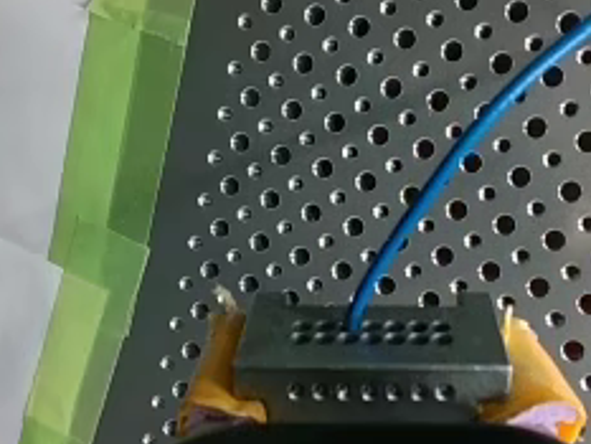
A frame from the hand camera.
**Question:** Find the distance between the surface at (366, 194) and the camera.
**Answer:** 320 mm

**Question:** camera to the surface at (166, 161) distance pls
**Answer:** 353 mm

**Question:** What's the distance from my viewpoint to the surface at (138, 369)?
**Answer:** 372 mm

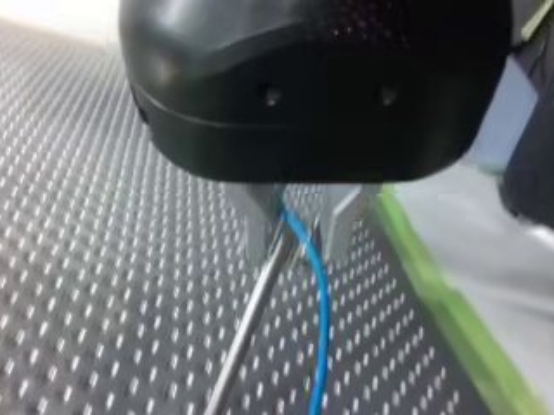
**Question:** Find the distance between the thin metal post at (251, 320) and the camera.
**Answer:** 224 mm

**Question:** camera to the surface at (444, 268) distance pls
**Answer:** 518 mm

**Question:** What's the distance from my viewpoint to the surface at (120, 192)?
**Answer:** 429 mm

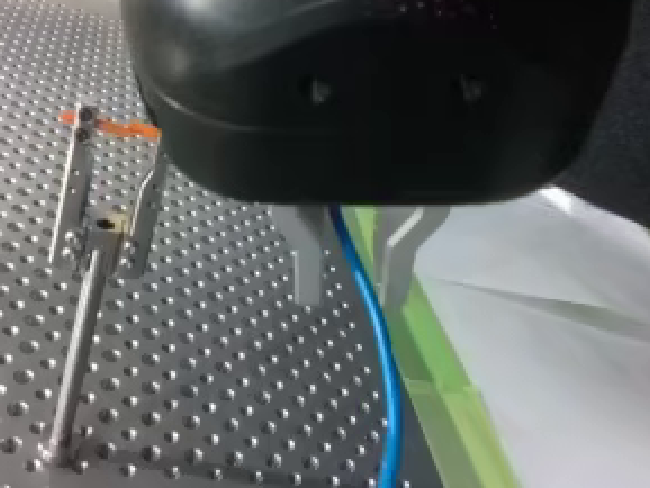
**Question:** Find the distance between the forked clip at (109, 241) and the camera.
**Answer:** 237 mm

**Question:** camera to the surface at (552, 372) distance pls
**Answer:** 486 mm

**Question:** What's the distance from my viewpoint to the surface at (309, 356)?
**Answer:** 407 mm

